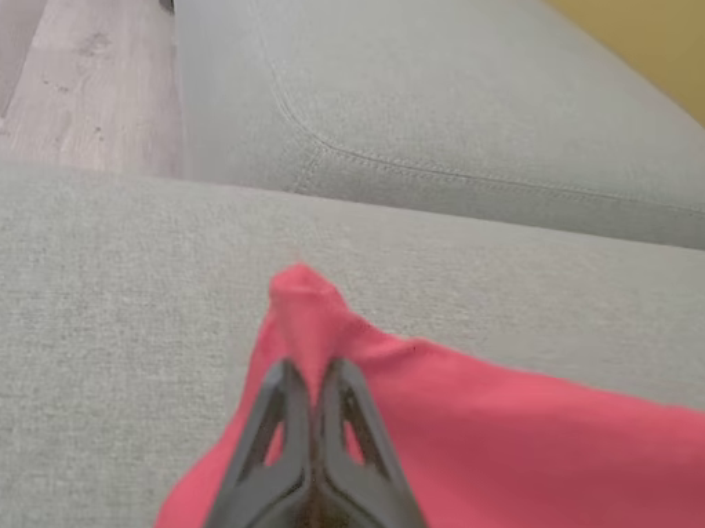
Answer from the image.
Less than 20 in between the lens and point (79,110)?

no

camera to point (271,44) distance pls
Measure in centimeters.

66.0 cm

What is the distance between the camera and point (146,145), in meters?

1.119 m

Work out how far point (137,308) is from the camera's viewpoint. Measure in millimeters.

248 mm

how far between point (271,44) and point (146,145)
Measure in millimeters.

528 mm

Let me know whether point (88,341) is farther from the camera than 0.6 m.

no

